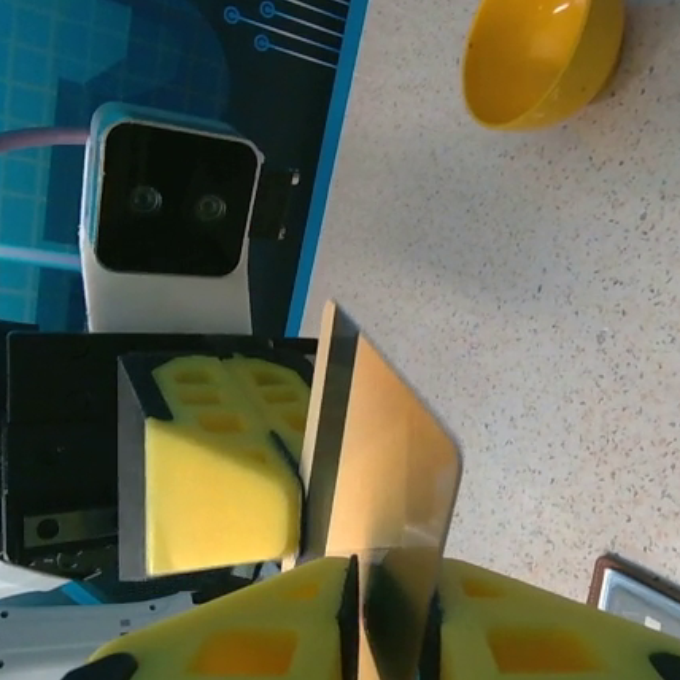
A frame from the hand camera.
L/R offset to the yellow bowl located at <547, 30> from the tips? Report lengths in cm.
Answer: For the yellow bowl located at <547, 30>: 10.5 centimetres to the right.
what's the forward distance to the yellow bowl located at <547, 30> from the fingertips along the gripper's pointing direction
Report lengths in cm.
Answer: 37.9 centimetres ahead.
What is the up/down distance the TCP must travel in the tool frame to align with the yellow bowl located at <547, 30>? Report lengths in cm.
Answer: Estimate: 8.4 centimetres up.
